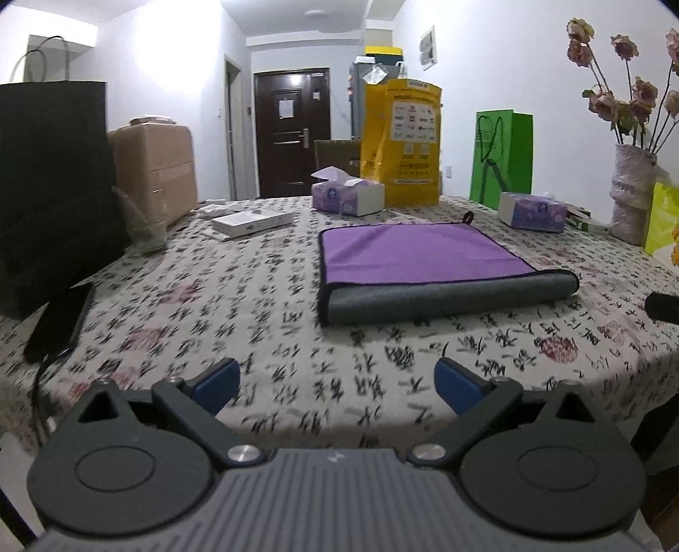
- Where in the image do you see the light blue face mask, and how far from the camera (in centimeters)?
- light blue face mask not found
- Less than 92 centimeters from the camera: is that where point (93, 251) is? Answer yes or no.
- yes
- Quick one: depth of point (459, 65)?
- around 156.6 centimeters
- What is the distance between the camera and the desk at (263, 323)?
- around 28.3 centimeters
